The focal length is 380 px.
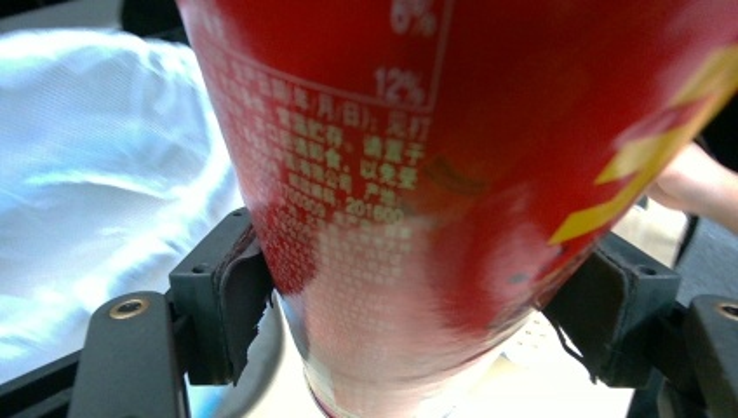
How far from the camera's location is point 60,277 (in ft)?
1.046

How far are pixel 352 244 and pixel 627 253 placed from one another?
2.43 inches

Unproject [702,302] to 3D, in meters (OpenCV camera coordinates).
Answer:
(0.059, 0.016, 0.066)

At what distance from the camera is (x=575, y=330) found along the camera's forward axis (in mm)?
86

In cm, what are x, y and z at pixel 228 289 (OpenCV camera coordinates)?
(-2.7, 1.6, 7.2)

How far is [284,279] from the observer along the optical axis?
0.070 metres

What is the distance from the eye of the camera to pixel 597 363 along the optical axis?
79 mm

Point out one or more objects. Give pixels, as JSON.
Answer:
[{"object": "red can", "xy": [418, 175]}]

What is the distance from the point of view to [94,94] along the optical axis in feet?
0.902

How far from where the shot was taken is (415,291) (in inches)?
2.20

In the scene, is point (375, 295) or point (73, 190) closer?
point (375, 295)

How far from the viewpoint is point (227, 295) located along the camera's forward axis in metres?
0.072

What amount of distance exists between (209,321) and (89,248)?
342 mm

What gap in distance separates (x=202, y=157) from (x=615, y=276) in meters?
0.305

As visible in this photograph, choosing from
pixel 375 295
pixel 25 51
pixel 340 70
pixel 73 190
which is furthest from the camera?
pixel 73 190

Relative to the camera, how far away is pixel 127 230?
1.135ft

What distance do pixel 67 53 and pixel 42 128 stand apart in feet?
0.207

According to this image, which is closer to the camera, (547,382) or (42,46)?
(42,46)
